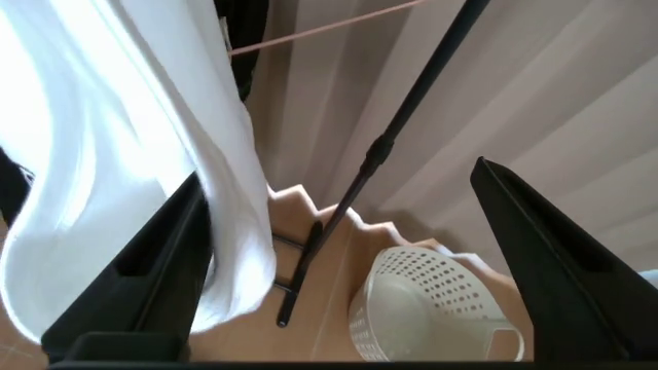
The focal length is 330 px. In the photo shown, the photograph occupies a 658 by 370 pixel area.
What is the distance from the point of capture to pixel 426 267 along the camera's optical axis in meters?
1.126

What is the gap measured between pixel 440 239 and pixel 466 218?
21.6 centimetres

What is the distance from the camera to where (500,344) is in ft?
3.181

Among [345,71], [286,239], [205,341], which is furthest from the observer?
[286,239]

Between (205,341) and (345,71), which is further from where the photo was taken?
(205,341)

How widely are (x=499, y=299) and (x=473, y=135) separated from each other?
833mm

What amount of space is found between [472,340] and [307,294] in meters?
0.558

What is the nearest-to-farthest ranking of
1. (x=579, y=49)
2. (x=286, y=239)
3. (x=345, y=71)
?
(x=579, y=49)
(x=345, y=71)
(x=286, y=239)

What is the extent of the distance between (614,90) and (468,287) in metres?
0.672

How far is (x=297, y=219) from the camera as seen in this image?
52.58 inches

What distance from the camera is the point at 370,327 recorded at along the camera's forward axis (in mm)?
901

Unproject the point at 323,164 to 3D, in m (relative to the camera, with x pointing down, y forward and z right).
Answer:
(-0.069, 1.119, -0.020)

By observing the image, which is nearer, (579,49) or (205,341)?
(579,49)

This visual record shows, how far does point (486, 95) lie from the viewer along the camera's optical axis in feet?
2.283

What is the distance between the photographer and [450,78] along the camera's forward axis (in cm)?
70.7

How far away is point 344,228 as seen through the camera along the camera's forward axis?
1.361m

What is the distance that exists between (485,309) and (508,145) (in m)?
0.522

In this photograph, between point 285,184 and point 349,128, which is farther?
point 285,184

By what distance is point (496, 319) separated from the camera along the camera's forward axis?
3.150 ft

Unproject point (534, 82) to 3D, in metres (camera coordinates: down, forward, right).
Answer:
(-0.201, 0.641, 0.401)

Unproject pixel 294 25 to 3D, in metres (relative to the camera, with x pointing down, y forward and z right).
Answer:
(-0.347, 0.710, -0.076)

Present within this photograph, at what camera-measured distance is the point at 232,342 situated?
1057mm

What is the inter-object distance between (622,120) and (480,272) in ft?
2.796
